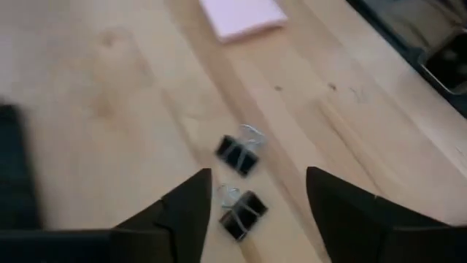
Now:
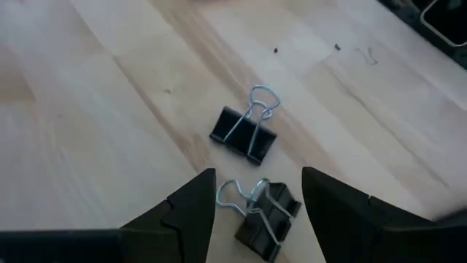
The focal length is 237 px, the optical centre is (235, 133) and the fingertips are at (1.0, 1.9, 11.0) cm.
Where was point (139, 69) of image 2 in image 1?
[176, 99]
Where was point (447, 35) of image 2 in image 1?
[444, 81]
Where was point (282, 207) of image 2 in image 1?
[251, 209]
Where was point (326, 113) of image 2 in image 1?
[307, 143]
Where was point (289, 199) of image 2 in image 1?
[258, 204]
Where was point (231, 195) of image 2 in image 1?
[222, 195]
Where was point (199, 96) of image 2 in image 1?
[213, 123]
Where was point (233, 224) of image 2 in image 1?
[219, 213]
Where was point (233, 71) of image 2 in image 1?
[241, 104]
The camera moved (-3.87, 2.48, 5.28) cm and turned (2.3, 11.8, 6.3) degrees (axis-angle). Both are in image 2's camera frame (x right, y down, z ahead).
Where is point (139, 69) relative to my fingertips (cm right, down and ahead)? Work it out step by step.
Same point in image 1: (176, 99)
Lens distortion: small
Corrected for the turn = (176, 99) rotated by (-2.3, -11.8, -6.3) degrees = (118, 116)
Shift in y = 116 - 69 = 47 px
Pixels from centre = 116 - 133 = -17 px
Depth = (focal length × move down - pixels from centre × move ahead) / shift = (237 × 2.48 - (-17) × 5.28) / 47 = (587.76 - (-89.76)) / 47 = 677.52 / 47 = 14.4 cm
Right of the camera = (x - centre x) × depth / focal length = (139 - 235) × 14.4 / 237 = -5.8 cm
Down from the camera = (y - centre y) × depth / focal length = (69 - 133) × 14.4 / 237 = -3.9 cm
From the fingertips = (right, down, depth) - fingertips = (-5.8, -3.9, 14.4) - (1.0, 1.9, 11.0) = (-6.8, -5.8, 3.4) cm
Between the fingers? no
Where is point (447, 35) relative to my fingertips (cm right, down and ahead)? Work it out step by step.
Same point in image 1: (444, 81)
Lens distortion: small
Corrected for the turn = (444, 81) rotated by (-2.3, -11.8, -6.3) degrees = (363, 80)
Shift in x = 363 - 447 = -84 px
Pixels from centre = 363 - 235 = 128 px
Depth = (focal length × move right - pixels from centre × move ahead) / shift = (237 × (-3.87) - 128 × 5.28) / (-84) = (-917.19 - 675.84) / (-84) = -1593.03 / (-84) = 19.0 cm
Right of the camera ≈ 17.2 cm
Down from the camera ≈ -7.9 cm
From the fingertips = (right, down, depth) - fingertips = (17.2, -7.9, 19.0) - (1.0, 1.9, 11.0) = (16.2, -9.8, 8.0) cm
Between the fingers? no
